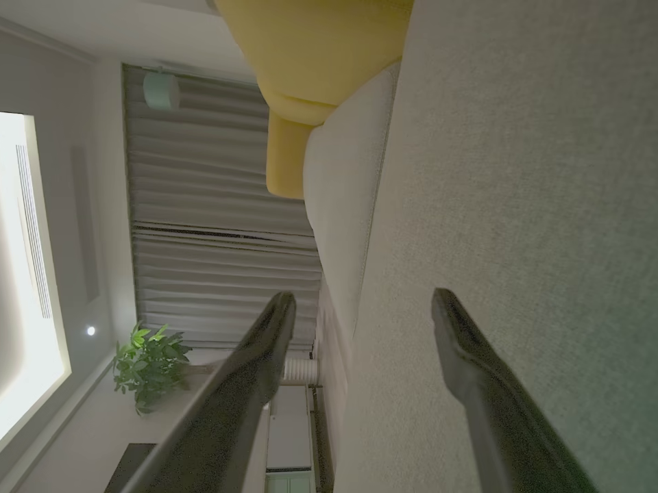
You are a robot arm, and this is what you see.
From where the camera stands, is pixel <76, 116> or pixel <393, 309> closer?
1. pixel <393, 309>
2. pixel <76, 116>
1
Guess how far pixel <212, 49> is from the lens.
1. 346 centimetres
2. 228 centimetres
2
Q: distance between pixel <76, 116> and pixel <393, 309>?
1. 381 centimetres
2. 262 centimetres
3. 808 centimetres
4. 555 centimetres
1
